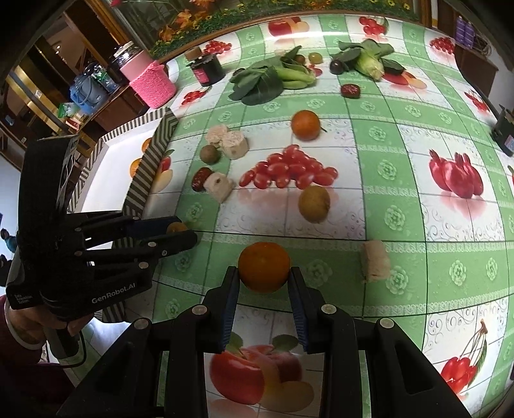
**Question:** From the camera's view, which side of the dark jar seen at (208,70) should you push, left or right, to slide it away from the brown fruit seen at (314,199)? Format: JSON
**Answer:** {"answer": "right"}

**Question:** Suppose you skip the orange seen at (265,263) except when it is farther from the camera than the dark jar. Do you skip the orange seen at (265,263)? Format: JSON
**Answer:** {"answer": "yes"}

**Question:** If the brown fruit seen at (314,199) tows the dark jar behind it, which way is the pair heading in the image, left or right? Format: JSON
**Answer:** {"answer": "right"}

